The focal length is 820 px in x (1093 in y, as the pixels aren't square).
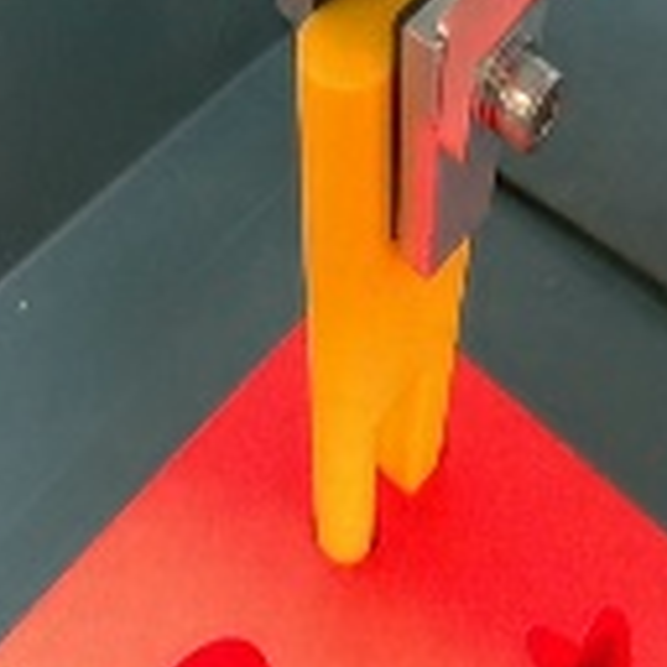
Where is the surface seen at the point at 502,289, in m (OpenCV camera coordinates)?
(0.068, -0.013, 0.326)

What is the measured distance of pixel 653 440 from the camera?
289 millimetres

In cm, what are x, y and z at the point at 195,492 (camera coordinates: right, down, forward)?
(-3.8, 3.3, 22.3)

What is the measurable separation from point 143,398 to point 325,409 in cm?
14.0

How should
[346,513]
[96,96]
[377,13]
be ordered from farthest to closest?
[96,96]
[346,513]
[377,13]

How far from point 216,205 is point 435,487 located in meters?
0.16

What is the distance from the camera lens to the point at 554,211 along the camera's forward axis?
34.0 centimetres

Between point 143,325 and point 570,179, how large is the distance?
17.9 cm

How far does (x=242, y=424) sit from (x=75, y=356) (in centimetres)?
10.5

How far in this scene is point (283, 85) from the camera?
39.1 cm

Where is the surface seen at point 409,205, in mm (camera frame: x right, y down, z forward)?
(13, -17, 144)

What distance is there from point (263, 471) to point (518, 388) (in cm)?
11.6

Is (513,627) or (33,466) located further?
(33,466)

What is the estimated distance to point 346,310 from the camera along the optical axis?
15.9 cm

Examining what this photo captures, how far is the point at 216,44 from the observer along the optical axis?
0.38 meters

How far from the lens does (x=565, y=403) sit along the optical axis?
0.30m

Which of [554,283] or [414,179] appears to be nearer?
[414,179]

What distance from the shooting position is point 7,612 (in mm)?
258

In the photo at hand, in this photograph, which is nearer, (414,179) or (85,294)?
(414,179)

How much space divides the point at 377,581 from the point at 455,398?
4.9 cm

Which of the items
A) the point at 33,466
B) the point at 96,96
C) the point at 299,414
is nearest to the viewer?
the point at 299,414

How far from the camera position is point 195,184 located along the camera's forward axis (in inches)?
14.05

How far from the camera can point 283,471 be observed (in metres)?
0.23
